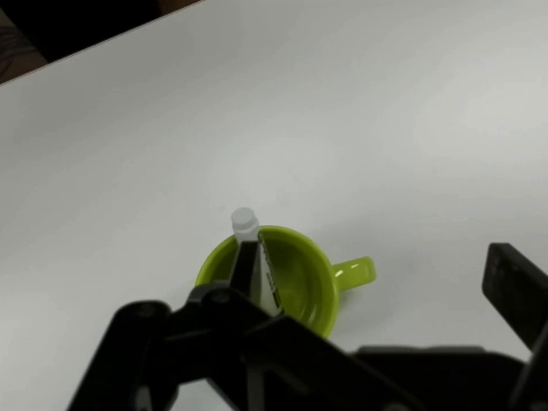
Which one is closer to the lens, pixel [178, 335] or pixel [214, 88], in this image?
Pixel [178, 335].

Tell me the distance between the camera and pixel [24, 132]. (Unit: meters)
0.353 m.

How far from the camera would you say pixel [535, 210] is in meters?
0.371 m.

